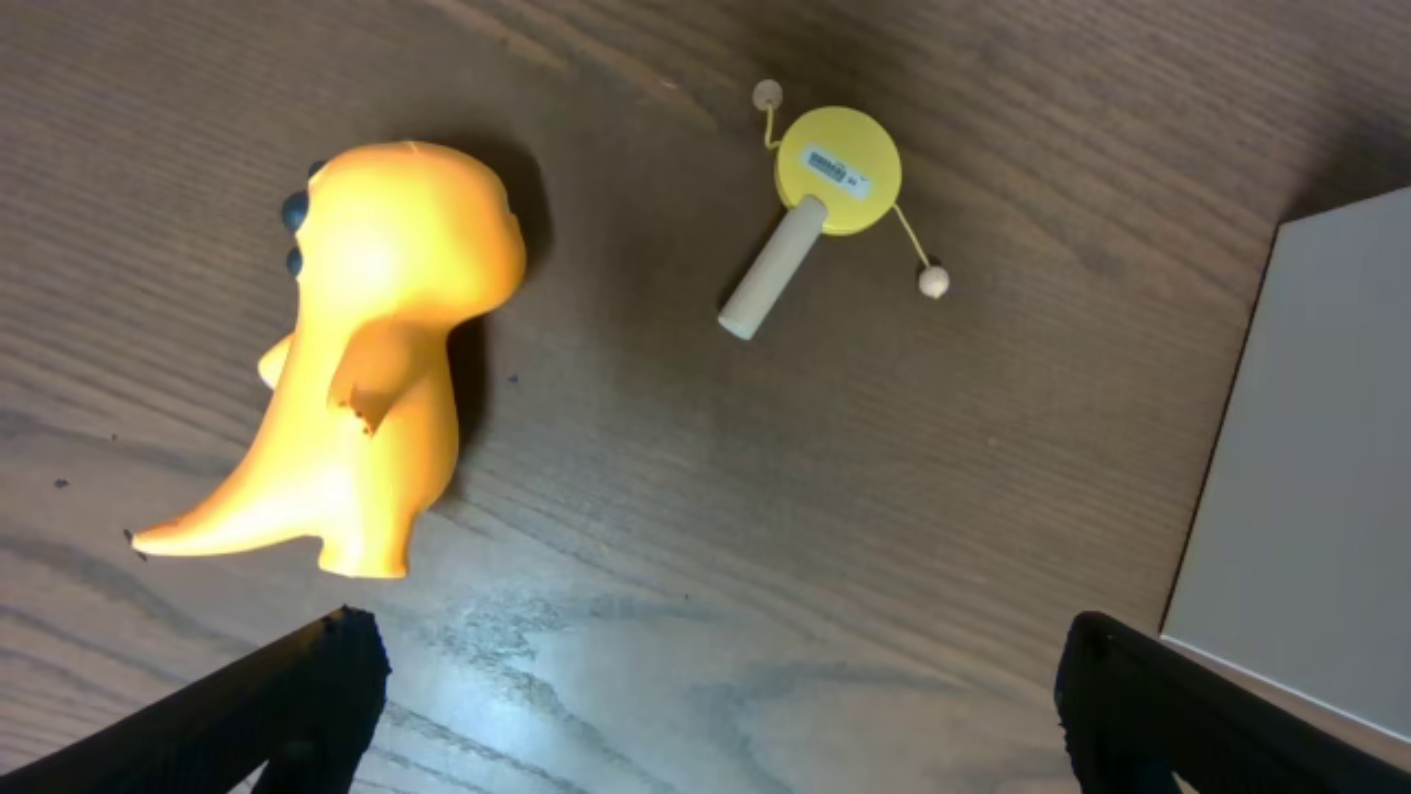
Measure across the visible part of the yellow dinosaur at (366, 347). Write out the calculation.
Real size ≈ 13.1 cm
Edges: (277, 541), (456, 153)
Size in pixels = sqrt((456 - 277)^2 + (541 - 153)^2) = 427 px
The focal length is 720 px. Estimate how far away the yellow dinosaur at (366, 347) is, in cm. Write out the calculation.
Depth = focal length * real size / size in pixels = 720 * 13.1 / 427 = 22.1 cm
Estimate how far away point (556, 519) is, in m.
0.274
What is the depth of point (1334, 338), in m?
0.247
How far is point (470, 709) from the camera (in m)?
0.269
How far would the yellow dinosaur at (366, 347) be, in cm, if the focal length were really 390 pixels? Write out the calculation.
Depth = focal length * real size / size in pixels = 390 * 13.1 / 427 = 12.0 cm
